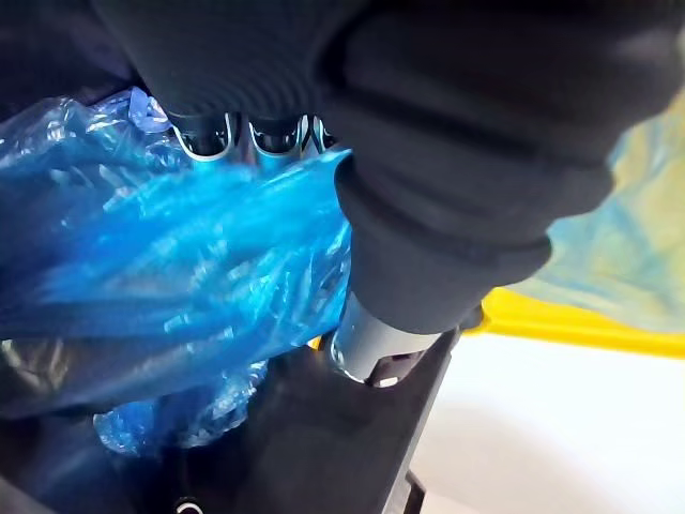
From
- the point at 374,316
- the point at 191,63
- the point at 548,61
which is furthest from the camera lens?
the point at 374,316

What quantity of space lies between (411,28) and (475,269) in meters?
0.050

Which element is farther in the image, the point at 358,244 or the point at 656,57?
the point at 358,244

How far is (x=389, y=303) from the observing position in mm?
99

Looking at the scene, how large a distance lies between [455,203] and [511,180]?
0.011 m

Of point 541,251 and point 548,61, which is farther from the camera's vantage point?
point 541,251

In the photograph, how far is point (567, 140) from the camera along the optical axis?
54 millimetres

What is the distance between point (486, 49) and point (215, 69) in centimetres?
5.3

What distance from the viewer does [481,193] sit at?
62 millimetres

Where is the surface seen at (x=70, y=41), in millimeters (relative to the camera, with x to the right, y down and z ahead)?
(-131, -105, 148)

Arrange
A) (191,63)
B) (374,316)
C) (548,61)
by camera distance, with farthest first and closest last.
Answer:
(374,316)
(191,63)
(548,61)

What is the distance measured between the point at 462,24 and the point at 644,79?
1.16 inches

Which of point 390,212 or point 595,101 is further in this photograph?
point 390,212

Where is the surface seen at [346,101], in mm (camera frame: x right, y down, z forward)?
(-1, -33, 65)

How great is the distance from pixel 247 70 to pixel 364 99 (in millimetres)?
26

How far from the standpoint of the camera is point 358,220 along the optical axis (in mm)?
80

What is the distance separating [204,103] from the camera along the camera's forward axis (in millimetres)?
78

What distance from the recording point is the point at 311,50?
0.200 ft

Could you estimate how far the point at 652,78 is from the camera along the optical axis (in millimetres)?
49

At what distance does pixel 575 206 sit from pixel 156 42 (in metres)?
0.088

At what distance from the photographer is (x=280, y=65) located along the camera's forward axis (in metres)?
0.065

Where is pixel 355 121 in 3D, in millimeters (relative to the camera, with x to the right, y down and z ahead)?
(1, -29, 65)

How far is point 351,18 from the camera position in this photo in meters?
0.055
